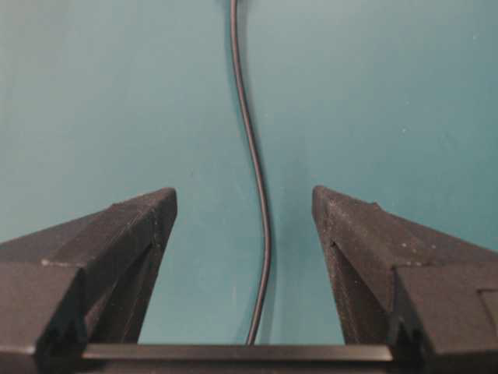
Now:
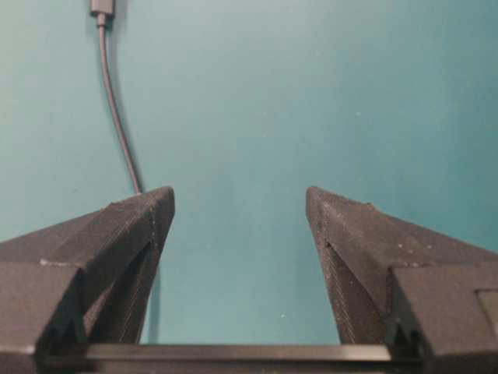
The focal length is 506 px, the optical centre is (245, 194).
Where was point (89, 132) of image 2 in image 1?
[211, 110]
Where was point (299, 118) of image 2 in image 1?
[443, 112]
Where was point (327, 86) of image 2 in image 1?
[480, 77]
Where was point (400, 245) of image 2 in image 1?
on the gripper
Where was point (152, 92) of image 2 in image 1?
[281, 69]
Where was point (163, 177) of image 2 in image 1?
[286, 166]
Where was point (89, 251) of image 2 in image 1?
on the gripper
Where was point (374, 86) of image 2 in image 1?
out of view
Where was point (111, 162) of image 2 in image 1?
[233, 144]
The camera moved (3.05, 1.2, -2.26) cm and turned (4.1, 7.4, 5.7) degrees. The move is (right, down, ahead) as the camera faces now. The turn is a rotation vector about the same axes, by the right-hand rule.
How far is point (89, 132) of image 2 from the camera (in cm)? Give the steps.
Same point in image 1: (211, 110)
Lens distortion: small
With the camera's turn undone = (211, 110) rotated by (-4.1, -7.4, -5.7) degrees = (139, 153)
Disparity in x = 139 - 89 = 50 px
Pixels from centre = 139 - 245 = -106 px
Depth = (focal length * move right - pixels from centre * move ahead) / disparity = (506 * 3.05 - (-106) * (-2.26)) / 50 = (1543.3 - 239.56) / 50 = 1303.74 / 50 = 26.1 cm
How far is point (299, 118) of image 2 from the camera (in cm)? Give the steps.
Same point in image 1: (443, 112)
Lens distortion: small
With the camera's turn undone = (443, 112) rotated by (-4.1, -7.4, -5.7) degrees = (363, 136)
Disparity in x = 363 - 299 = 64 px
Pixels from centre = 363 - 245 = 118 px
Depth = (focal length * move right - pixels from centre * move ahead) / disparity = (506 * 3.05 - 118 * (-2.26)) / 64 = (1543.3 - (-266.68)) / 64 = 1809.98 / 64 = 28.3 cm
